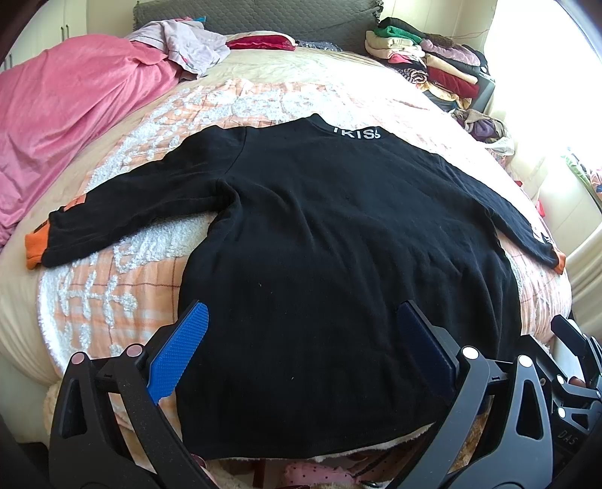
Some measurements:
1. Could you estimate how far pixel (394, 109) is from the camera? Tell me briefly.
It's about 565 millimeters away.
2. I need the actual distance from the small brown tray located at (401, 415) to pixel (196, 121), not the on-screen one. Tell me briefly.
I can't tell, because I don't see any small brown tray.
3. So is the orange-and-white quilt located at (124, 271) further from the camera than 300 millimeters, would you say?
nope
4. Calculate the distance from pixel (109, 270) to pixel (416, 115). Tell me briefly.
Roughly 786 millimeters.
